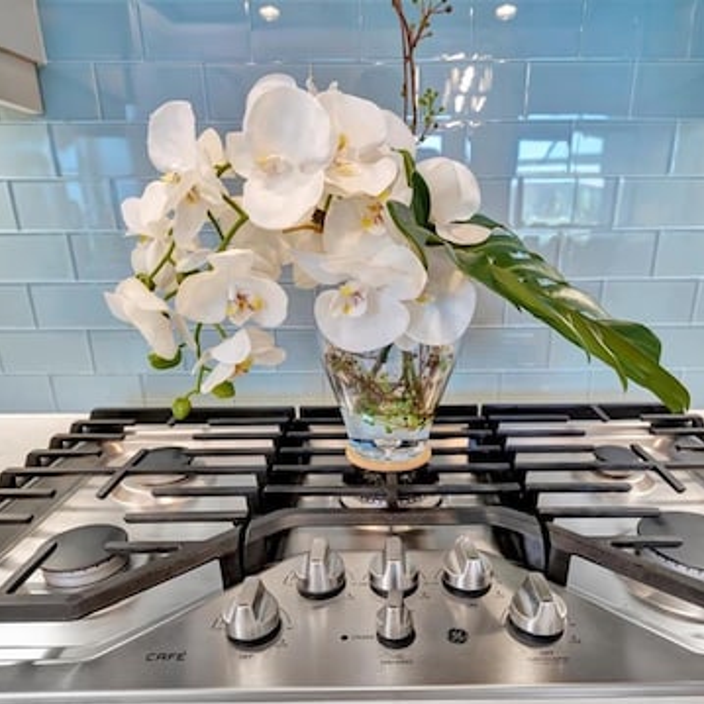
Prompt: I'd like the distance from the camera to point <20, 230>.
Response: 97.9 cm.

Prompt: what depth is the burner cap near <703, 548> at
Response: 65.3 cm.

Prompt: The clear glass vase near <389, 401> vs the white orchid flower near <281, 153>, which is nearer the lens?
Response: The white orchid flower.

